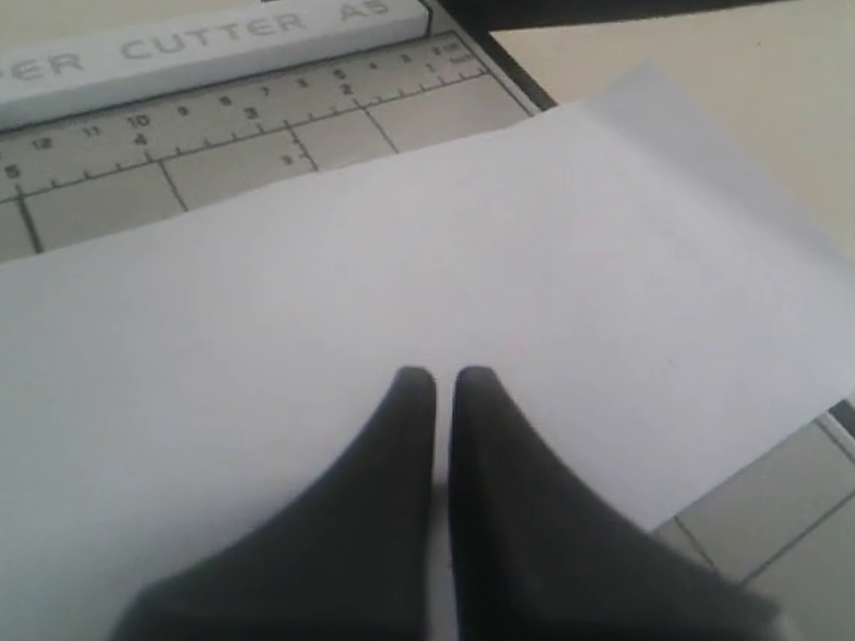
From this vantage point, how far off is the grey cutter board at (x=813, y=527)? Approx. 141 mm.
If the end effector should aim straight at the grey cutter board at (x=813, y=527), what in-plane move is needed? Right by 66 mm, then down by 26 mm.
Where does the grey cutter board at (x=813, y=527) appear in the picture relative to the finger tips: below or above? Below.
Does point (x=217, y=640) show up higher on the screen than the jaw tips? No.
